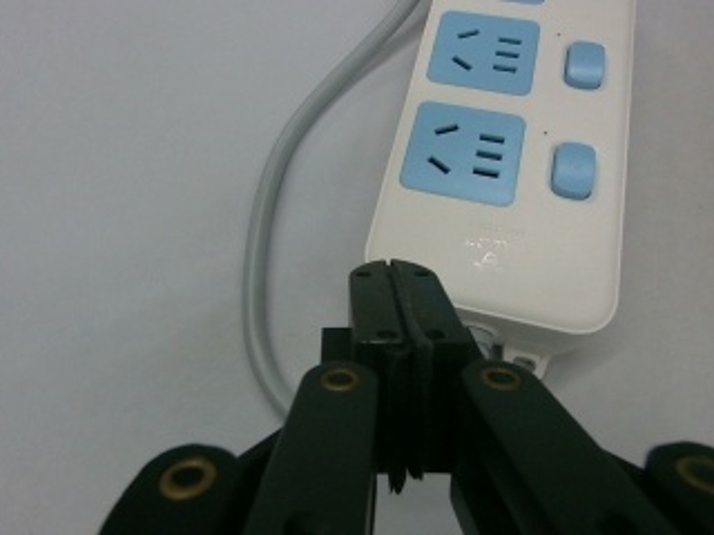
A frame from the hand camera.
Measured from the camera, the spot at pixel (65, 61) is 21 cm away.
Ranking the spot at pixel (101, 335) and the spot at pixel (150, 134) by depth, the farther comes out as the spot at pixel (150, 134).
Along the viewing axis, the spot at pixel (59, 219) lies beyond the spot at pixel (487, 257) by 5 cm.
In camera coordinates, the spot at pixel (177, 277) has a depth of 17 cm.
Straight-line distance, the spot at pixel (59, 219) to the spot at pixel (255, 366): 10 cm.
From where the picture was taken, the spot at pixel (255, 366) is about 15 cm away.
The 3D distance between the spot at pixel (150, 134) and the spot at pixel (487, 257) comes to 14 cm.
